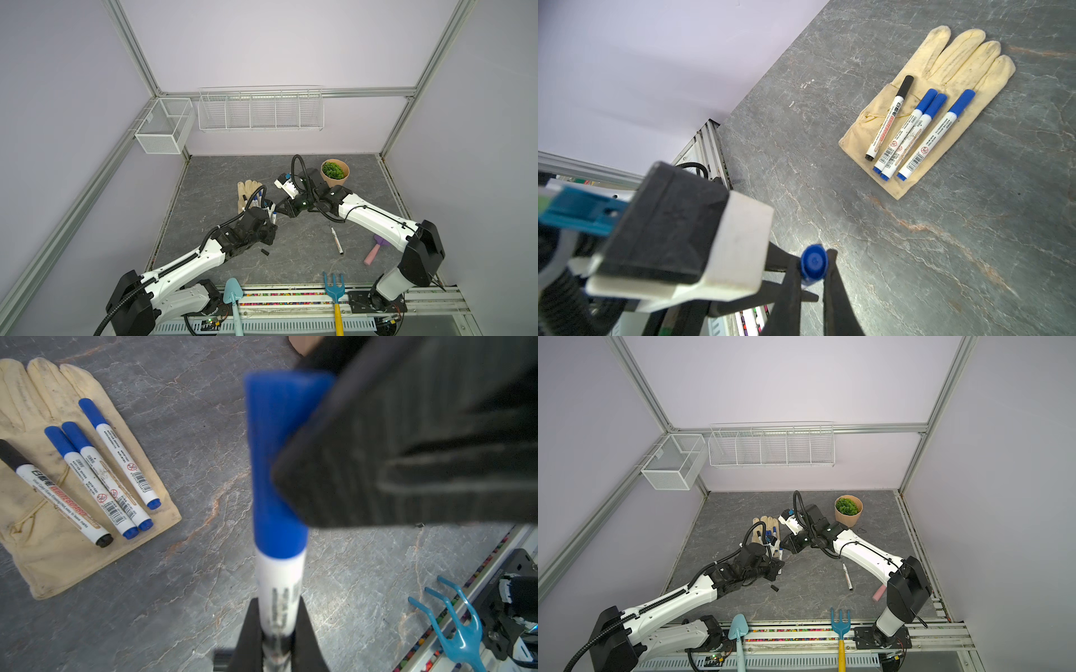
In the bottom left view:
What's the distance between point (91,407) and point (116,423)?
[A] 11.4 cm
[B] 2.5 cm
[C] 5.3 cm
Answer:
B
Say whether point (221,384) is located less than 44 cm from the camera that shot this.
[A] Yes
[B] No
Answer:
A
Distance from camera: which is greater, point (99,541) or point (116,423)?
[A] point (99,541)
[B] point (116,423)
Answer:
B
